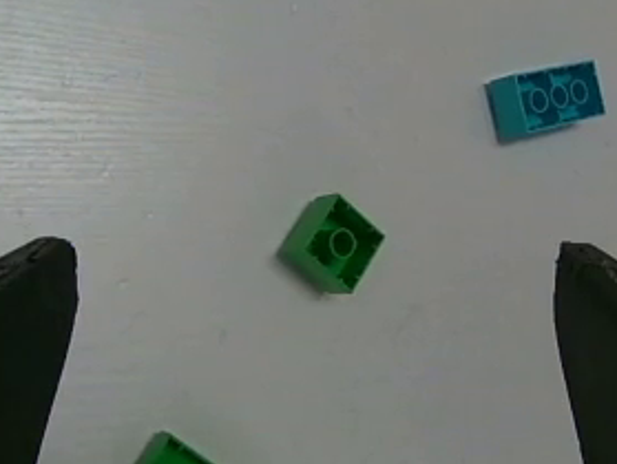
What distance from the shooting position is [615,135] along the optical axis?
20.00 inches

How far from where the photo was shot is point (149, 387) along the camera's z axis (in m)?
0.355

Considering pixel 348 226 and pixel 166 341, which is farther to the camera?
pixel 348 226

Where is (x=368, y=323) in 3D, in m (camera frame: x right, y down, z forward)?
(0.028, 0.042, 0.410)

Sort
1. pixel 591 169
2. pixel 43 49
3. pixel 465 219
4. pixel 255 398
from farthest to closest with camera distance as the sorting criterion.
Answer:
pixel 591 169, pixel 465 219, pixel 255 398, pixel 43 49

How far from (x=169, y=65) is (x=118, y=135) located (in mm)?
39

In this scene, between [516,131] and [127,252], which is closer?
[127,252]

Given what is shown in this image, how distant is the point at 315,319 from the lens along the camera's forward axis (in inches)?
15.56

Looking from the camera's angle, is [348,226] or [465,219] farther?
[465,219]

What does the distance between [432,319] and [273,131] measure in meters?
0.123

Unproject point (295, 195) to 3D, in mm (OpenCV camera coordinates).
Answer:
(-6, -17, 394)

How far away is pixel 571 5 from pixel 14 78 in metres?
0.322

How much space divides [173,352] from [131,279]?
0.035m

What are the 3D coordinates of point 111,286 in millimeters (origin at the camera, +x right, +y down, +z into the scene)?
(-78, 21, 350)

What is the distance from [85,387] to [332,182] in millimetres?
142

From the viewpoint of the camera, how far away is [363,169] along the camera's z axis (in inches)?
16.29

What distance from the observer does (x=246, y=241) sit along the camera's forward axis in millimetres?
380

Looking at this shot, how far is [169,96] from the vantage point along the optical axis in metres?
0.366

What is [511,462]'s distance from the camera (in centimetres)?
44.9

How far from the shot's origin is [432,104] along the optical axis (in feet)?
1.436

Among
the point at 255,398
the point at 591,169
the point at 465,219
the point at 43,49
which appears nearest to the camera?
the point at 43,49

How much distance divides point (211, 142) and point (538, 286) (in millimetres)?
201

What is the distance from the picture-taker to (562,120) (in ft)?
1.513
